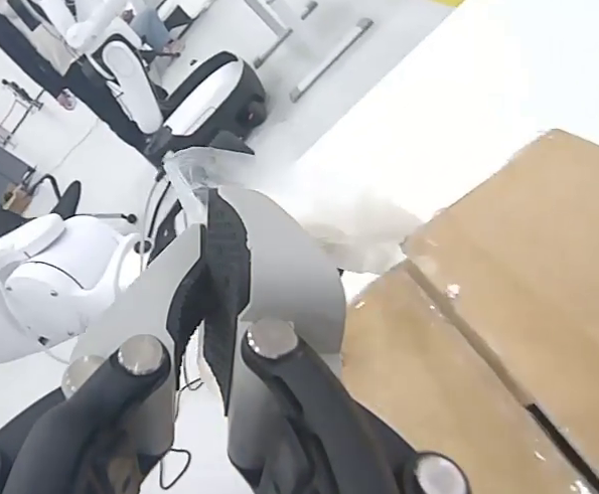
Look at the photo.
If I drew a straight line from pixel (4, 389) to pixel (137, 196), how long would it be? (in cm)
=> About 144 centimeters.
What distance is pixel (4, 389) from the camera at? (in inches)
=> It's 106 inches away.
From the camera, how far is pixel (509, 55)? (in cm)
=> Close to 59 centimeters.
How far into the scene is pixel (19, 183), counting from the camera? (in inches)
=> 157 inches from the camera.
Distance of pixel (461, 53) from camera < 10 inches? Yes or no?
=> no
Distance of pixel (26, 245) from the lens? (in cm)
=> Somewhere near 37 centimeters.
